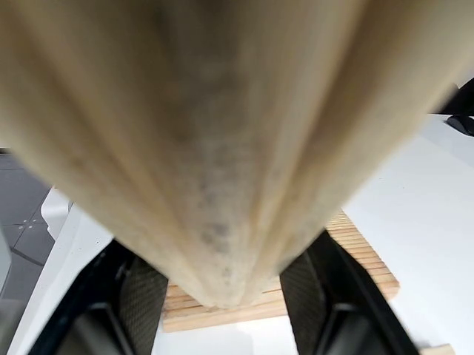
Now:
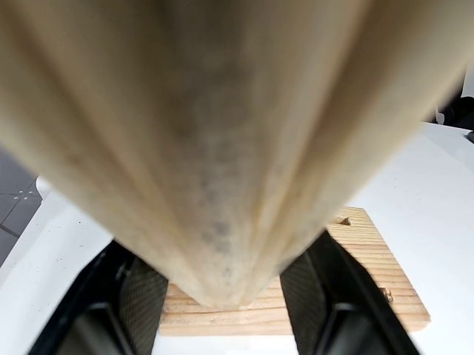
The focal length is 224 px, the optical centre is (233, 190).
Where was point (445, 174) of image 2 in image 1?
[417, 170]
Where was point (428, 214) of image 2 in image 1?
[403, 209]
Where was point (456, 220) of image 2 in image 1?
[429, 211]
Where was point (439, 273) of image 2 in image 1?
[416, 259]
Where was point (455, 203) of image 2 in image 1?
[428, 196]
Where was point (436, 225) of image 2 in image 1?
[411, 217]
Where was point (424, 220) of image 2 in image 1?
[399, 214]
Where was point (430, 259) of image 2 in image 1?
[407, 248]
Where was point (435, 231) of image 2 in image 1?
[410, 223]
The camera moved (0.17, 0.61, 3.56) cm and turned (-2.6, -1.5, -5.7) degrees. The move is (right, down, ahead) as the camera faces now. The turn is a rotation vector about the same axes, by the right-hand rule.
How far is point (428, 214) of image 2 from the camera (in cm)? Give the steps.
Match in image 1: (403, 209)
Lens distortion: small
Corrected for the turn = (403, 209) rotated by (2.6, 1.5, 5.7) degrees = (409, 216)
Parallax in x = 409 - 428 = -19 px
Pixels from centre = 409 - 233 = 176 px
Depth = (focal length · move right - pixels from centre · move ahead) / parallax = (224 · 0.17 - 176 · 3.56) / (-19) = (38.08 - 626.56) / (-19) = -588.48 / (-19) = 31.0 cm
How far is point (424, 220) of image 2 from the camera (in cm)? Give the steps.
Match in image 1: (399, 214)
Lens distortion: small
Corrected for the turn = (399, 214) rotated by (2.6, 1.5, 5.7) degrees = (405, 221)
Parallax in x = 405 - 424 = -19 px
Pixels from centre = 405 - 233 = 172 px
Depth = (focal length · move right - pixels from centre · move ahead) / parallax = (224 · 0.17 - 172 · 3.56) / (-19) = (38.08 - 612.32) / (-19) = -574.24 / (-19) = 30.2 cm
